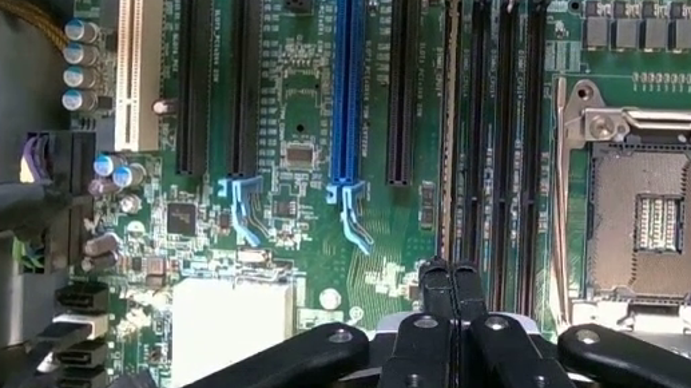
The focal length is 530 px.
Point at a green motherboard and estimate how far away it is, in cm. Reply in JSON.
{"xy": [301, 154], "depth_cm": 20.4}
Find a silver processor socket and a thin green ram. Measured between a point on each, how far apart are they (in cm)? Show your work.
Silver processor socket: at (668, 208), depth ≈ 19.1 cm
Thin green ram: at (451, 129), depth ≈ 19.6 cm
Gap across the image ≈ 8.4 cm
Depth gap = 19.6 − 19.1 = 0.5 cm
Straight-line distance = √(gap across the image² + depth gap²) = √(8.4² + 0.5²) = 8.4 cm
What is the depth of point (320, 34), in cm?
20.3
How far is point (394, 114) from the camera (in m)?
0.196
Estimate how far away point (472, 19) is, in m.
0.193
